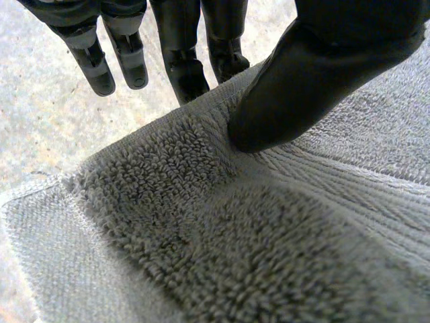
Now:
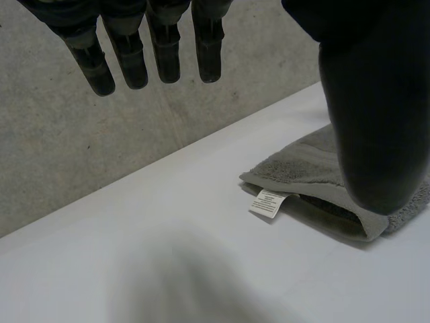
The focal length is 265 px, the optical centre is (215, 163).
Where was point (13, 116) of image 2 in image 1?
[21, 158]
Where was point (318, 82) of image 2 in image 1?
hidden
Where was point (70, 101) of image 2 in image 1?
[82, 123]
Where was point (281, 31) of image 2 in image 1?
out of view
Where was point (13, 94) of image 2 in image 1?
[13, 132]
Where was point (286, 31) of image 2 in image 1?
out of view
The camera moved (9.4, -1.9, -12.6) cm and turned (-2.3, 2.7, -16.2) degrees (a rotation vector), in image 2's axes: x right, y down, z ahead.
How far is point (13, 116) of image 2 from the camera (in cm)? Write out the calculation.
In image 1: (21, 158)
Lens distortion: small
Without the rotation = (21, 158) rotated by (2.3, -2.7, 16.2) degrees = (11, 89)
Disparity in y = 89 − 116 = -27 px
Pixels from centre = 89 − 163 = -74 px
Depth = (focal length × move down − pixels from centre × move ahead) / disparity = (265 × (-1.9) − (-74) × (-12.6)) / (-27) = (-503.5 − 932.4) / (-27) = -1435.9 / (-27) = 53.2 cm
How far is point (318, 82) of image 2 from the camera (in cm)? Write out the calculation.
In image 1: hidden, so can't triangulate
Estimated depth ≈ 92.6 cm
